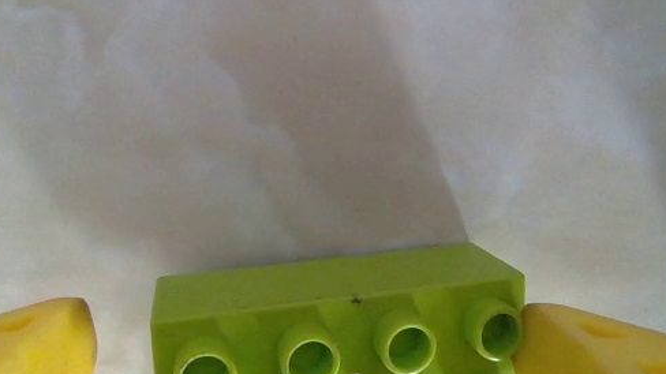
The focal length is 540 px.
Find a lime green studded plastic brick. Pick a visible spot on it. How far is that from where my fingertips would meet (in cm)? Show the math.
Where the fingertips would meet: at (305, 328), depth ≈ 9.4 cm
Lime green studded plastic brick: at (314, 356), depth ≈ 8.7 cm
Ahead = object depth - fingertip depth = 8.7 - 9.4 = -0.7 cm
Right of the fingertips ≈ 0.1 cm
Down from the fingertips ≈ 0.2 cm
Distance = √(ahead² + right² + down²) = √((-0.7)² + 0.1² + 0.2²) = 0.7 cm
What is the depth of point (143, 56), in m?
0.103
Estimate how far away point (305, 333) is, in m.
0.083
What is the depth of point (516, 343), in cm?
8.8
